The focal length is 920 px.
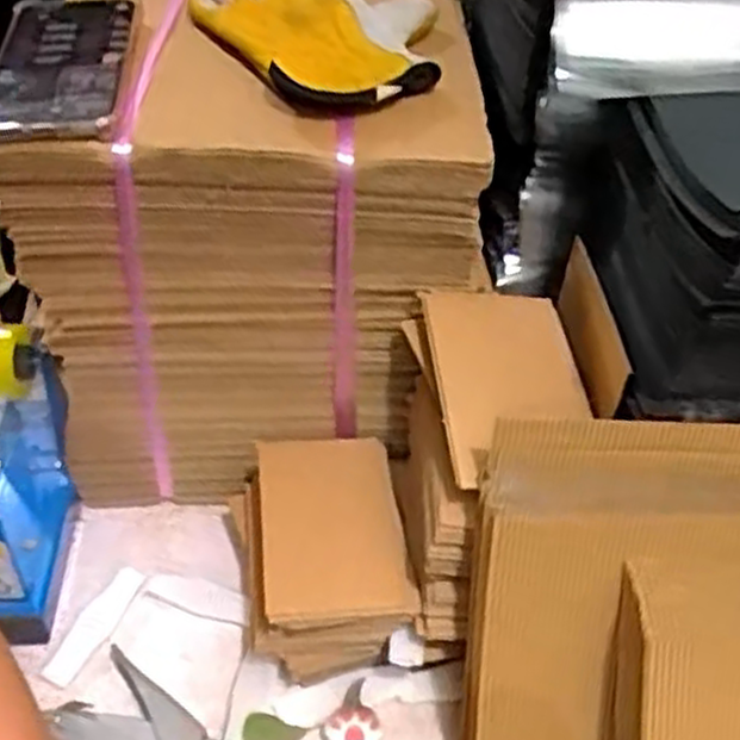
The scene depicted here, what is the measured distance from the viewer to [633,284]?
0.581 m

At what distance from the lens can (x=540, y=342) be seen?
614mm

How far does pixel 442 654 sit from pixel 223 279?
27.3 cm

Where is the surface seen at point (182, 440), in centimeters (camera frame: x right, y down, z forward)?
(-13.4, 5.1, 66.7)

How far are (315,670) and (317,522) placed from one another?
0.127 m

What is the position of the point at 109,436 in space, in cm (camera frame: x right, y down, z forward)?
(-18.4, 4.8, 66.0)

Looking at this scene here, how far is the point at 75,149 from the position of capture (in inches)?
20.84

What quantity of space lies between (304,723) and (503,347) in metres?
0.276

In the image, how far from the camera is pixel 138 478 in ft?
2.255

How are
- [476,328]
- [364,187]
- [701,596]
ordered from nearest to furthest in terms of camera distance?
[701,596], [364,187], [476,328]

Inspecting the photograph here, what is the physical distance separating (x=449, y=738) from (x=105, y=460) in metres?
0.311

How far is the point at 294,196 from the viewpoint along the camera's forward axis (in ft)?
1.807

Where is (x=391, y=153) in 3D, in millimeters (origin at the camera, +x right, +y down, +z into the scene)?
(13, -126, 547)

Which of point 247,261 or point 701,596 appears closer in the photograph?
point 701,596

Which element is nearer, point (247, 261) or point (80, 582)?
point (247, 261)

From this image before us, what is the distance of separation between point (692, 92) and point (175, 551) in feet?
1.539

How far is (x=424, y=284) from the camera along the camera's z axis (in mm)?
605

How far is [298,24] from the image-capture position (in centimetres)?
61.5

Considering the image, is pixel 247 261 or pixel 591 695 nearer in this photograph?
pixel 591 695

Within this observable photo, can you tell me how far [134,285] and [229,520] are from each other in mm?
206

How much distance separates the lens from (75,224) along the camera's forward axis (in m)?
0.552

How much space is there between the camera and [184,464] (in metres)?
0.683

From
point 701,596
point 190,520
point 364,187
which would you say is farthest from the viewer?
point 190,520
